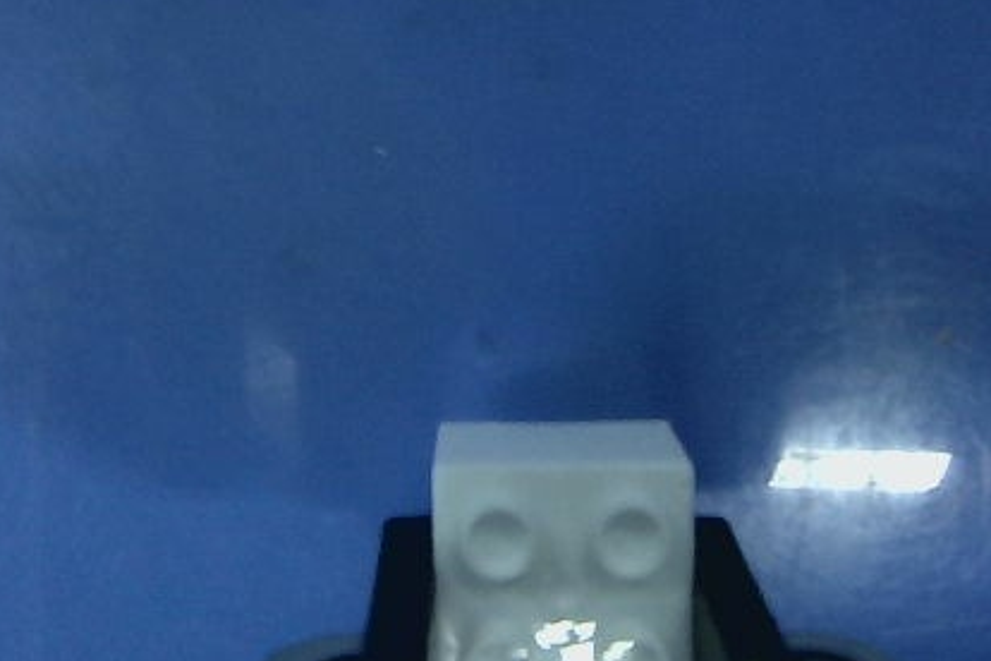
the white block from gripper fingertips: 2.5 centimetres
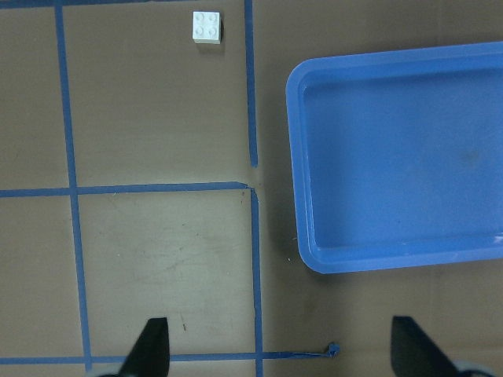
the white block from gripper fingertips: 39.3 centimetres
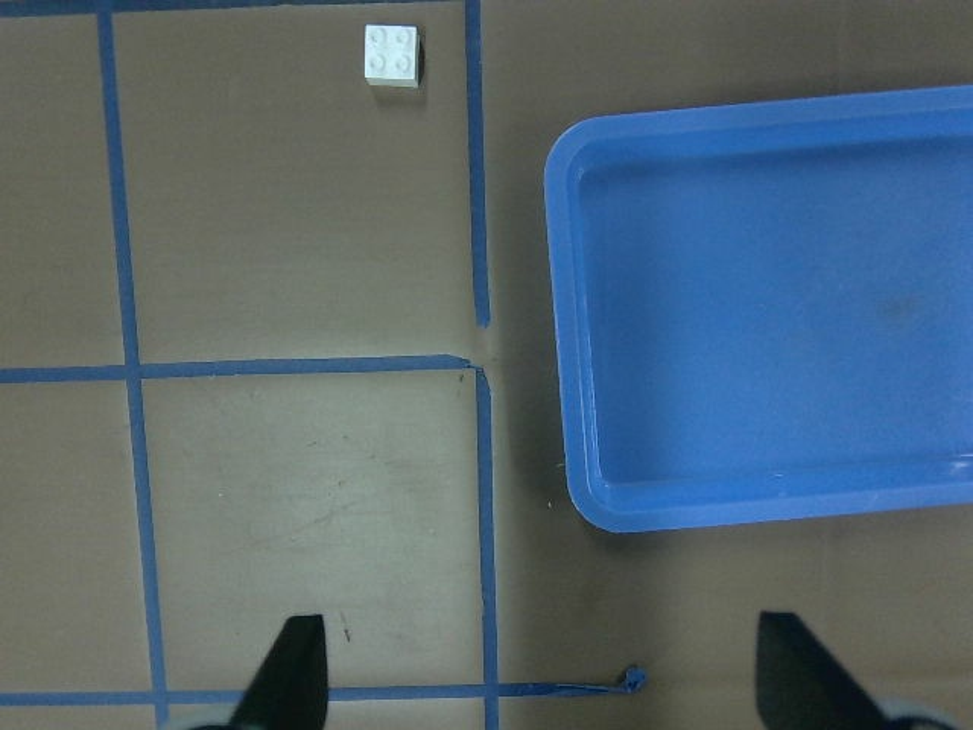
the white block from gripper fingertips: 39.5 centimetres
